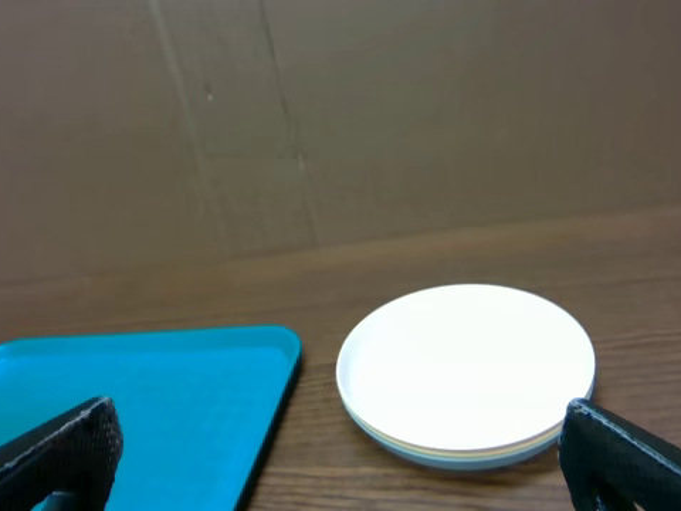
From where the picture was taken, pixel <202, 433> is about 14in away.
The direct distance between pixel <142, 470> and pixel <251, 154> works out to 16in.
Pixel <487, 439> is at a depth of 12in.
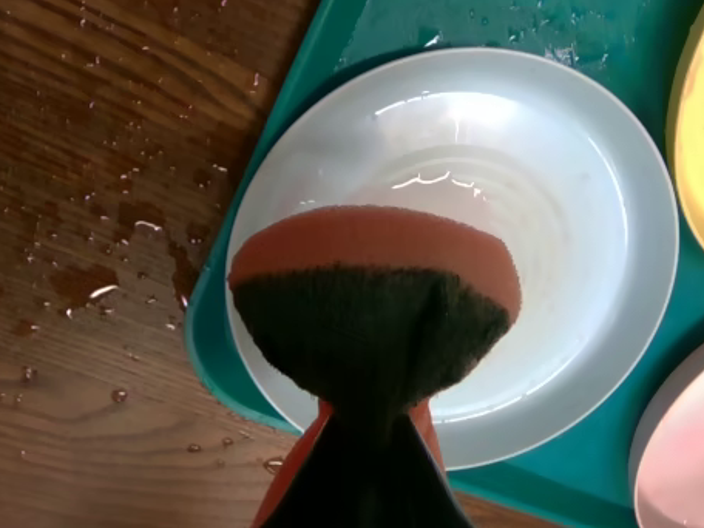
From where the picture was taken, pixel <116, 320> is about 9in away.
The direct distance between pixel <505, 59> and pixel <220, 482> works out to 9in.
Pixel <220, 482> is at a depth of 10in.
